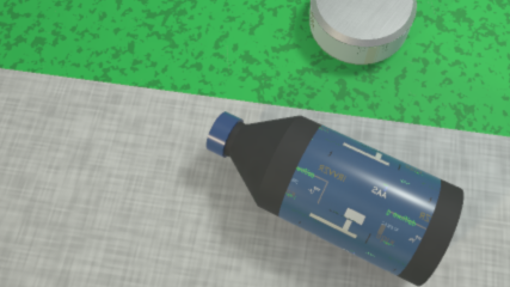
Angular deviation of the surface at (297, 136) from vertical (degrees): 73
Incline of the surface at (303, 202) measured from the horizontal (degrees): 45
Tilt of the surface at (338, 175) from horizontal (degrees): 3
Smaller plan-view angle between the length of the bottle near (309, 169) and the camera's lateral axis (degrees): 28
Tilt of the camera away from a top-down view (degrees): 20
